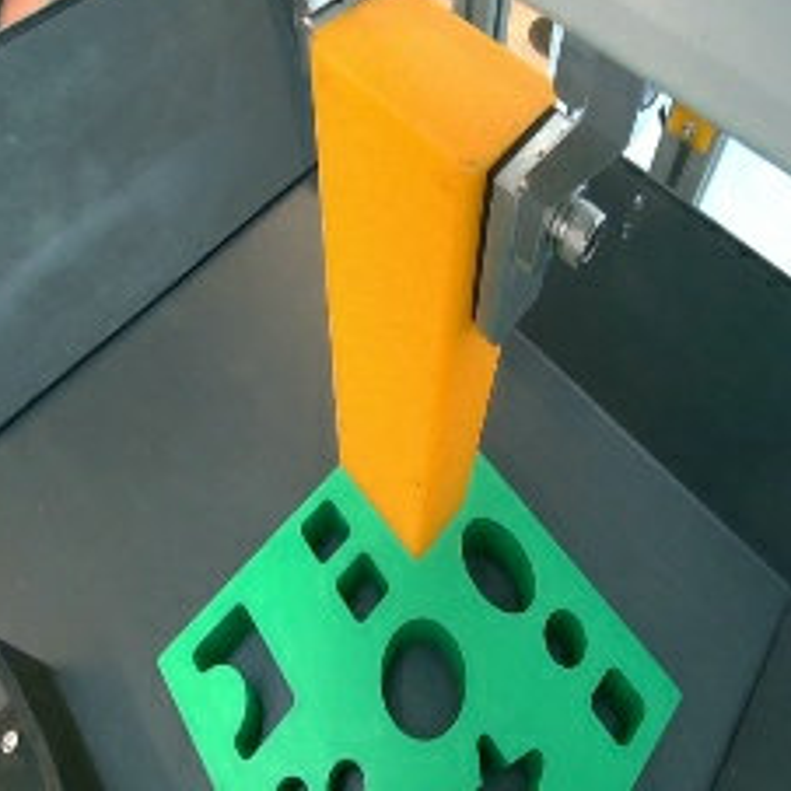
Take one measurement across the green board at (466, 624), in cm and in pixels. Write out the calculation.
Actual span ≈ 27.3 cm
Edge pixels: (190, 624), (621, 624)
Span in pixels = 621 − 190 = 431 px
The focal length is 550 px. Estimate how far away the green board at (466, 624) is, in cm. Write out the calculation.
Depth = focal length × actual span ÷ span in pixels = 550 × 27.3 ÷ 431 = 34.8 cm
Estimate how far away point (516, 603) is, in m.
0.394
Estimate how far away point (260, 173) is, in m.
0.574
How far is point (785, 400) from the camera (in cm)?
35.6
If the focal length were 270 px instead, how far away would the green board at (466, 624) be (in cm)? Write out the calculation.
Depth = focal length × actual span ÷ span in pixels = 270 × 27.3 ÷ 431 = 17.1 cm
